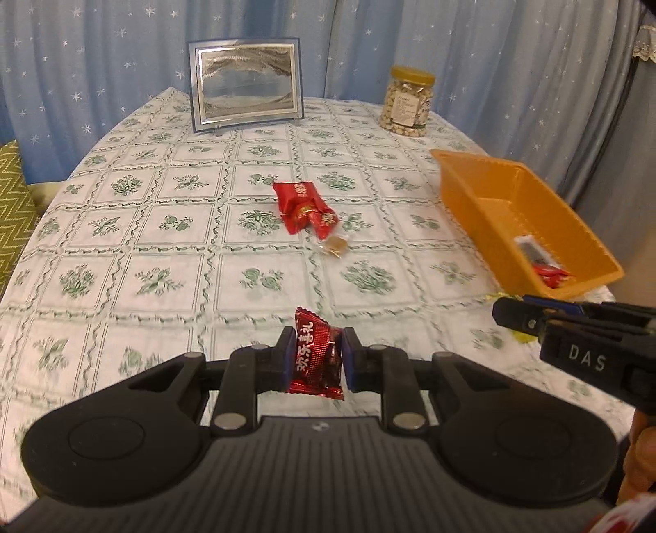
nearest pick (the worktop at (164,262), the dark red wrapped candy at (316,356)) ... the dark red wrapped candy
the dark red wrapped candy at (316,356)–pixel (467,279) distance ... 24 cm
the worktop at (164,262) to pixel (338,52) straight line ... 70 cm
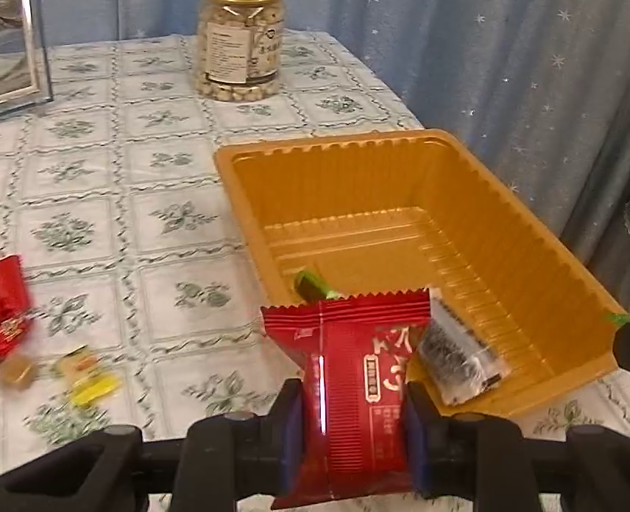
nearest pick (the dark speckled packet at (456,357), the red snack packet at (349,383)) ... the red snack packet
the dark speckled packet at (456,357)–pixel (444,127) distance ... 82 cm
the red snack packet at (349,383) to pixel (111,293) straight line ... 28 cm
